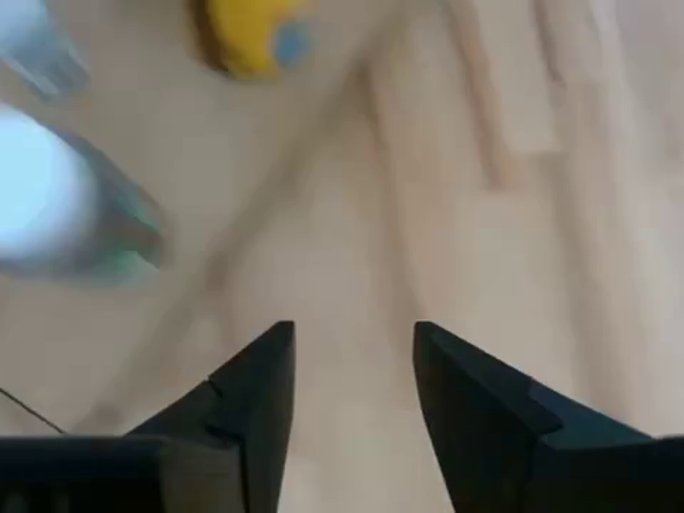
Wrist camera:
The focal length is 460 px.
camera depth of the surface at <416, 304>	327 mm
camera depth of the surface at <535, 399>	70 mm
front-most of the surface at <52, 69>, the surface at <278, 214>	The surface at <52, 69>
